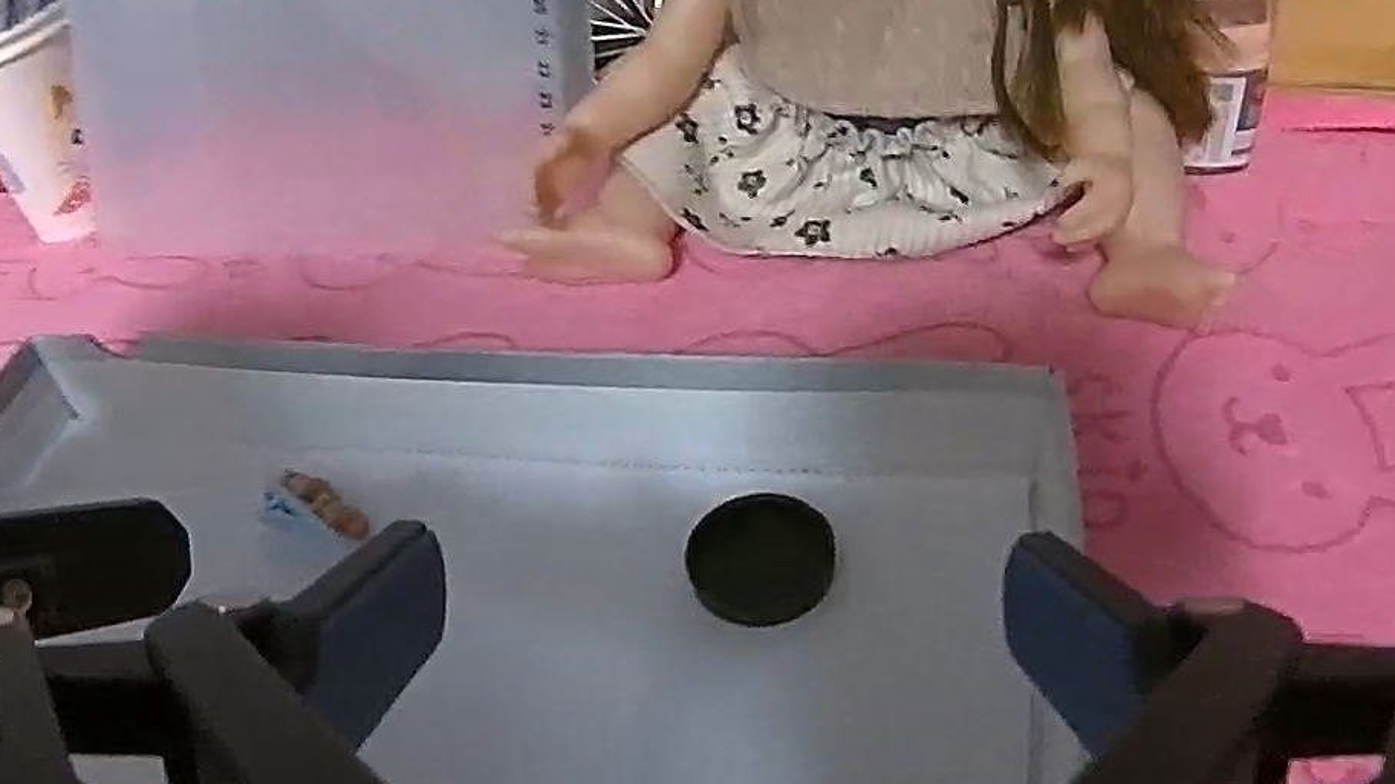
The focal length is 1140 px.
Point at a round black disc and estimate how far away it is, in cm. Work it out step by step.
Position in the image: (760, 553)
Edge pixels: (686, 560), (835, 560)
Size in the image = 835 − 686 = 149 px
Real size ≈ 3.3 cm
Distance = focal length × real size / size in the image = 1140 × 3.3 / 149 = 25.2 cm
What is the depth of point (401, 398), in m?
0.285
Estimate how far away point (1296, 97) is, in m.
0.382
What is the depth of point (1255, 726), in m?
0.072
